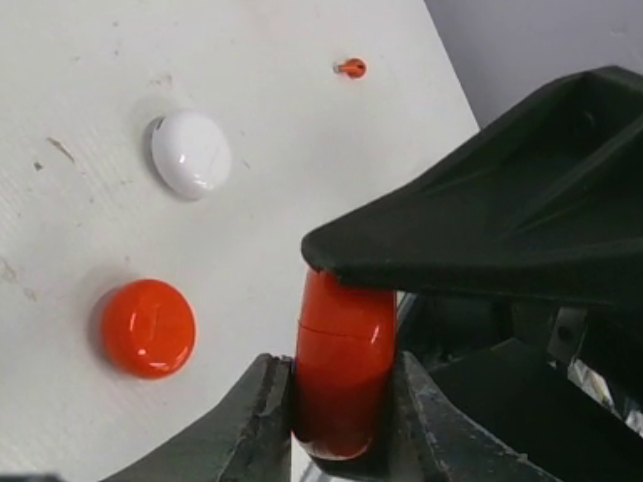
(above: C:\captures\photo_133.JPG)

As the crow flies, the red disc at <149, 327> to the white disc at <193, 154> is 101 millimeters.
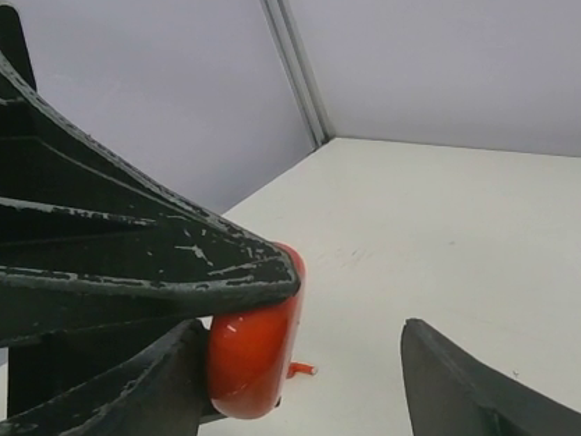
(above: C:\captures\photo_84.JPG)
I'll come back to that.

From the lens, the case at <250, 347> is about 122 millimeters away.
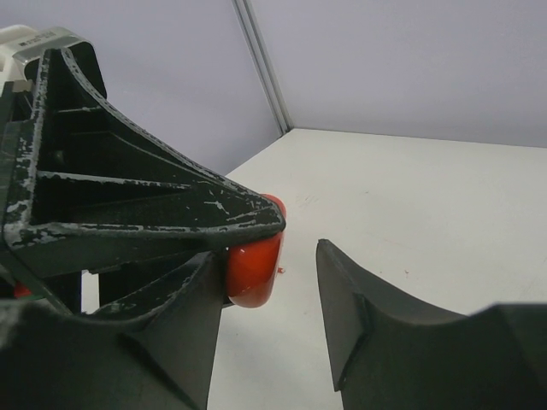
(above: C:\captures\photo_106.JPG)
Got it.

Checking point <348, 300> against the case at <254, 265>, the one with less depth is point <348, 300>.
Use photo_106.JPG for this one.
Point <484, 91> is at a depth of 491 millimeters.
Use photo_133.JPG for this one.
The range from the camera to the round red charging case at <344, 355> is 127 millimeters.
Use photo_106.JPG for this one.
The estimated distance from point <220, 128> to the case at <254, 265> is 739 millimeters.
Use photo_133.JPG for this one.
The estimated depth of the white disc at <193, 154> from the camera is 361 millimeters.
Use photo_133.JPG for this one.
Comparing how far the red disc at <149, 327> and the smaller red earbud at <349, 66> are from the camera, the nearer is the red disc.
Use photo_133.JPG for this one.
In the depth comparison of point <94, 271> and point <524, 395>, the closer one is point <524, 395>.
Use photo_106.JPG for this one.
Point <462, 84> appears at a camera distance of 507 millimeters.
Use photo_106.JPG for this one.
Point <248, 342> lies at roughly 362 millimeters from the camera.
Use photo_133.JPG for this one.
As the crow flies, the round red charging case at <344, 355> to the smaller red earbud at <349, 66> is 440 millimeters.
